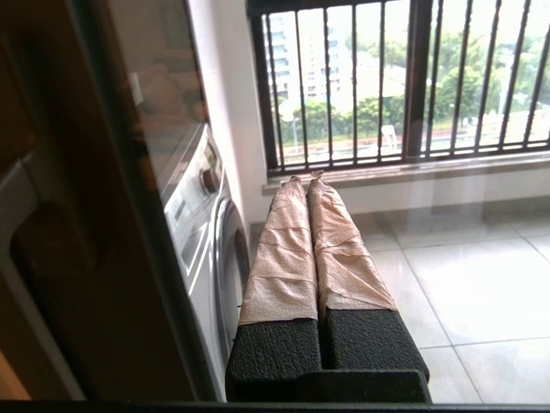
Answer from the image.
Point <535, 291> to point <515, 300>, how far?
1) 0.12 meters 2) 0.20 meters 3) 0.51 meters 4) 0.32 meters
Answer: 1
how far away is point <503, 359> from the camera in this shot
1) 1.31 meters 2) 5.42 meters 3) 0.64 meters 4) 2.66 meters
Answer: 1
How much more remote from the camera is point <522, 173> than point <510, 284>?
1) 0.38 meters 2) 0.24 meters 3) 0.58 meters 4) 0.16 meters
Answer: 1
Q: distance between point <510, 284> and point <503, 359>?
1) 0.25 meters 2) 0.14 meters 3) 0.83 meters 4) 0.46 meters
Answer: 4
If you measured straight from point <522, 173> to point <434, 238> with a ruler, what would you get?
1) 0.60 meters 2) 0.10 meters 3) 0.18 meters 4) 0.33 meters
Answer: 1
